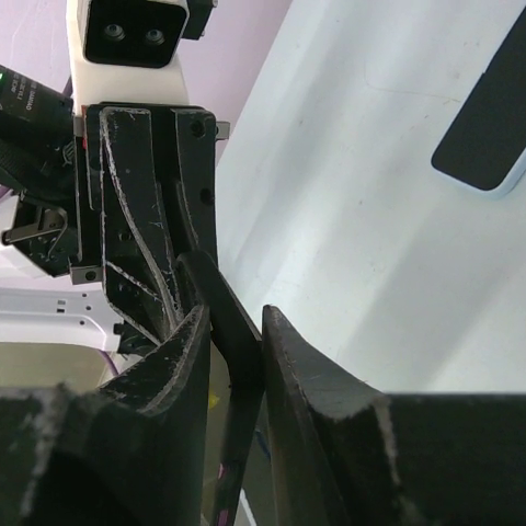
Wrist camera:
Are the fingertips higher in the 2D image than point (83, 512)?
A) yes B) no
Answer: A)
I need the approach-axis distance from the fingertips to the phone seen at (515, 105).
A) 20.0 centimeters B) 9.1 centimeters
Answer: A)
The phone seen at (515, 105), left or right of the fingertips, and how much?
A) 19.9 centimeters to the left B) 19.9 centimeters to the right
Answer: B)
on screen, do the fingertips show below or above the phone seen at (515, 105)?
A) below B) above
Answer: A)
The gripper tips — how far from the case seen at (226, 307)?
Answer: 0.5 centimeters.
